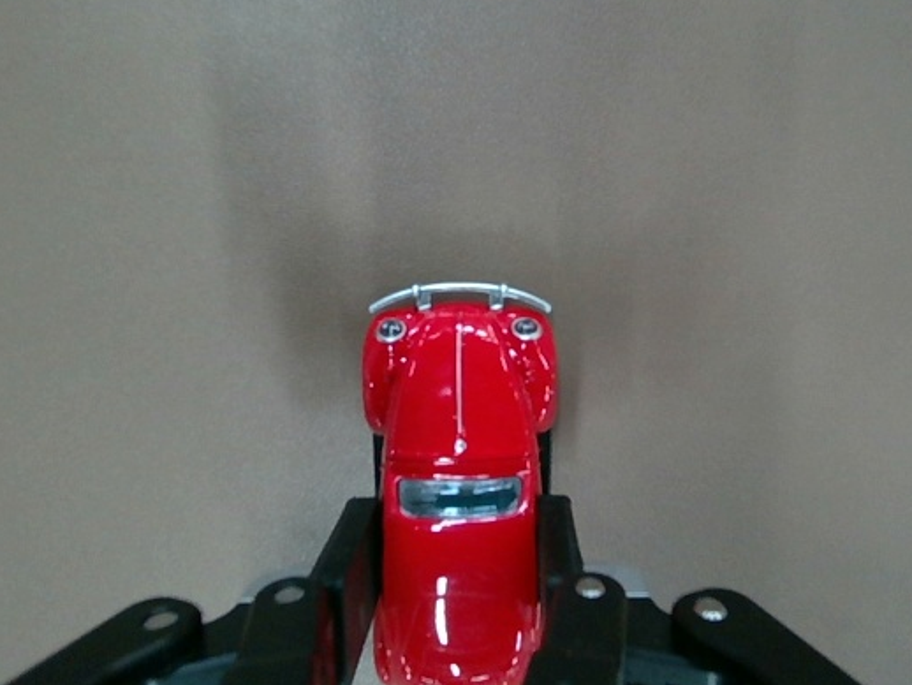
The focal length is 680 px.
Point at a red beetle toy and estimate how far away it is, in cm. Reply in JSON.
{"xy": [458, 367], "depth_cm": 14.3}
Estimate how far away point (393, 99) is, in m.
0.160
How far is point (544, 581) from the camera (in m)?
0.124
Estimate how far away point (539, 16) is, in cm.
16.0
